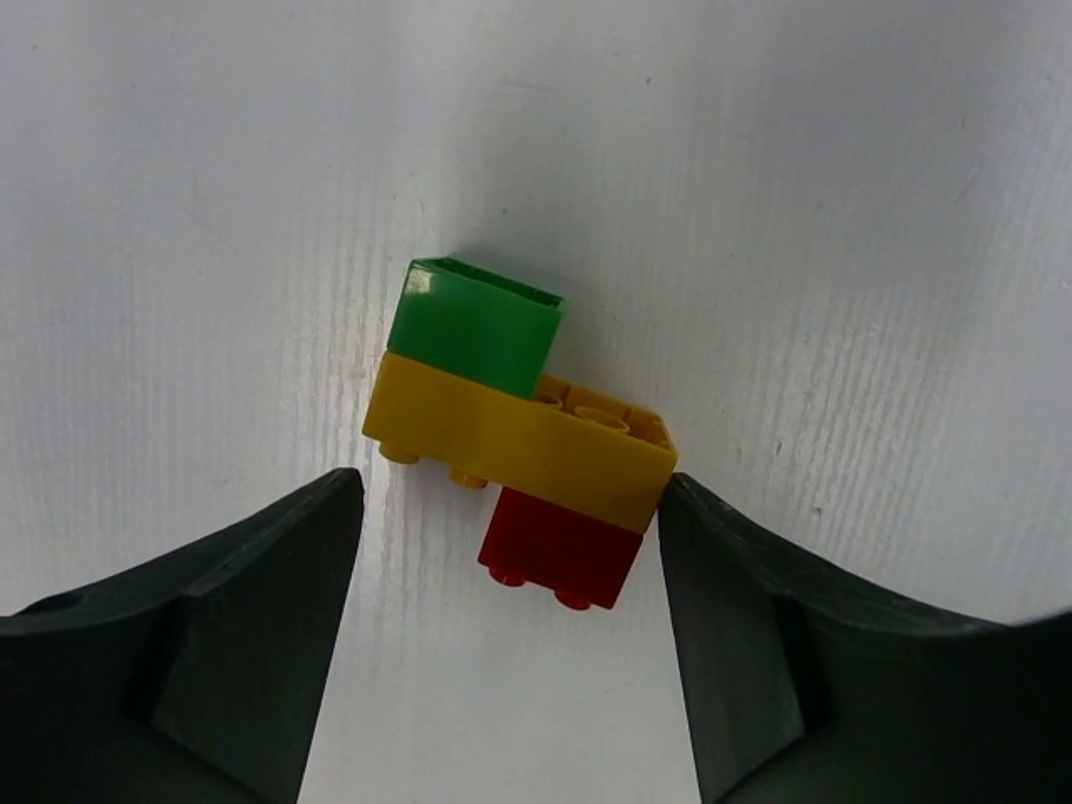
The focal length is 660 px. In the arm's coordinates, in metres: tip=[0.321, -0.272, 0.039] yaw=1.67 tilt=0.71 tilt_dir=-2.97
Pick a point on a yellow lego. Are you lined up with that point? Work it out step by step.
Yellow lego: pixel (575, 448)
Going straight down, the gripper lands at: (505, 486)
Error right in the picture ≈ 0.015 m
Error up in the picture ≈ 0.012 m
Picture right, in the arm's axes = (cos(yaw), sin(yaw)) = (cos(1.67), sin(1.67)) = (-0.099, 0.995)
Picture up, in the arm's axes = (-sin(yaw), cos(yaw)) = (-0.995, -0.099)
Move = error right × picture right + error up × picture up = 0.015 × (-0.099, 0.995) + 0.012 × (-0.995, -0.099) = (-0.013, 0.014) m
Target = tip + move = (0.321, -0.272) + (-0.013, 0.014) = (0.308, -0.258) m
Length of the move = √((-0.013)² + 0.014²) = 0.019 m
Lined up (within 0.02 m)? 0.019 < 0.02, so yes
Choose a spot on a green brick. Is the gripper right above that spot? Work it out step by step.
Green brick: pixel (471, 322)
Going straight down, the gripper lands at: (505, 486)
Error right in the picture ≈ -0.005 m
Error up in the picture ≈ 0.038 m
Picture right, in the arm's axes = (cos(yaw), sin(yaw)) = (cos(1.67), sin(1.67)) = (-0.099, 0.995)
Picture up, in the arm's axes = (-sin(yaw), cos(yaw)) = (-0.995, -0.099)
Move = error right × picture right + error up × picture up = -0.005 × (-0.099, 0.995) + 0.038 × (-0.995, -0.099) = (-0.037, -0.009) m
Target = tip + move = (0.321, -0.272) + (-0.037, -0.009) = (0.284, -0.281) m
Length of the move = √((-0.037)² + (-0.009)²) = 0.038 m
Lined up (within 0.02 m)? 0.038 ≥ 0.02, so no
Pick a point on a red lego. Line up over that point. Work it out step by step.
Red lego: pixel (541, 543)
Going straight down, the gripper lands at: (505, 486)
Error right in the picture ≈ 0.008 m
Error up in the picture ≈ -0.010 m
Picture right, in the arm's axes = (cos(yaw), sin(yaw)) = (cos(1.67), sin(1.67)) = (-0.099, 0.995)
Picture up, in the arm's axes = (-sin(yaw), cos(yaw)) = (-0.995, -0.099)
Move = error right × picture right + error up × picture up = 0.008 × (-0.099, 0.995) + (-0.010) × (-0.995, -0.099) = (0.009, 0.009) m
Target = tip + move = (0.321, -0.272) + (0.009, 0.009) = (0.330, -0.263) m
Length of the move = √(0.009² + 0.009²) = 0.013 m
Lined up before moving (within 0.02 m)? 0.013 < 0.02, so yes
